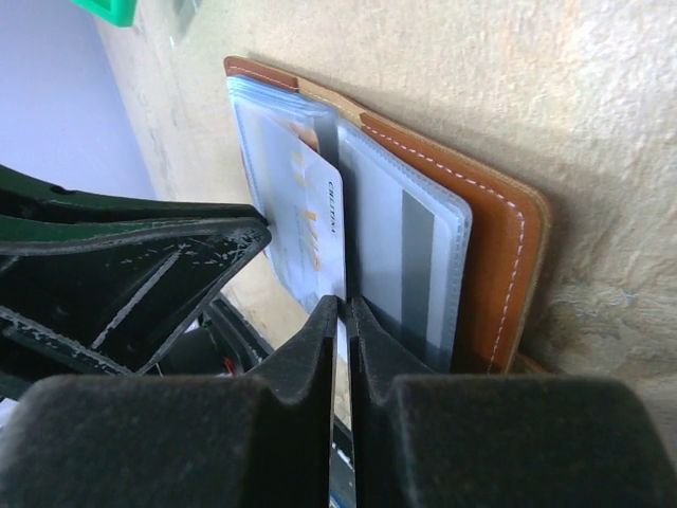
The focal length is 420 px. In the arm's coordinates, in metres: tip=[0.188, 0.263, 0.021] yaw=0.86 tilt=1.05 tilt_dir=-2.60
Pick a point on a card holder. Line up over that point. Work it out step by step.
Card holder: pixel (511, 212)
Where the gripper would land: (371, 291)
Gap right in the image ≈ 0.056 m
Gap up in the image ≈ 0.062 m
Image right, in the arm's axes = (cos(yaw), sin(yaw)) = (cos(0.86), sin(0.86)) = (0.652, 0.758)
Image up, in the arm's axes = (-sin(yaw), cos(yaw)) = (-0.758, 0.652)
Move = gap right × image right + gap up × image up = 0.056 × (0.652, 0.758) + 0.062 × (-0.758, 0.652) = (-0.010, 0.083) m
Target = tip + move = (0.188, 0.263) + (-0.010, 0.083) = (0.178, 0.346) m
Length of the move = √((-0.010)² + 0.083²) = 0.084 m
Already lined up (within 0.02 m)? 0.084 ≥ 0.02, so no
